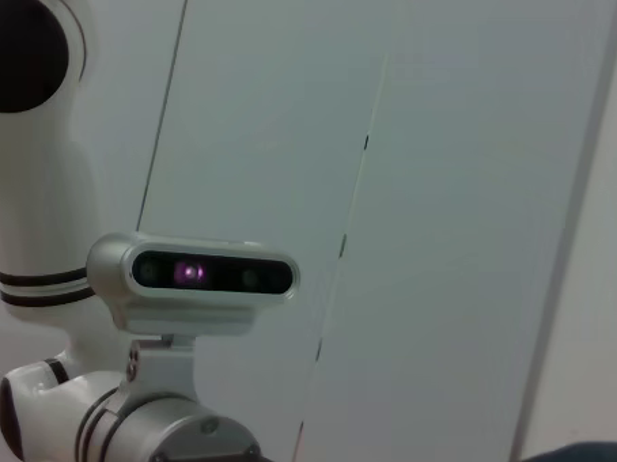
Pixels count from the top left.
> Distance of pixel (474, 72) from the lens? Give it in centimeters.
Estimated at 122 cm.
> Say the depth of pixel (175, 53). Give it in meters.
1.23 m or so.
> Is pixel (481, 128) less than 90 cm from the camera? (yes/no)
no
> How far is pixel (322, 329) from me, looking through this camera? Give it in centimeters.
Pixel (322, 329) sits about 123 cm away.
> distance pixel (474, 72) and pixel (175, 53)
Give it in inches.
About 18 in apart.
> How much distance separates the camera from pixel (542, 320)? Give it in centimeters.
That's 122 cm.
